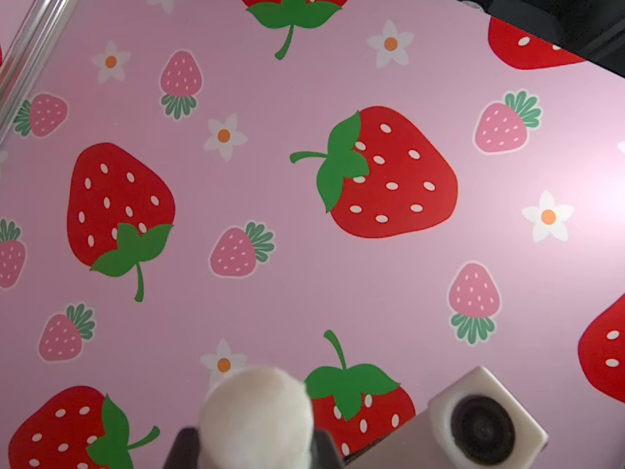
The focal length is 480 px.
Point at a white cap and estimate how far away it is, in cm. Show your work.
Pixel: (256, 412)
Edge pixels: (200, 448), (311, 453)
Apparent size = √((311 - 200)² + (453 - 448)²) = 111 px
Physical size ≈ 1.6 cm
Depth = focal length × physical size / apparent size = 480 × 1.6 / 111 = 6.9 cm
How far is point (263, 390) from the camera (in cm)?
7.3
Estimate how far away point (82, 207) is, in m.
0.69
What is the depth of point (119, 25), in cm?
71.7
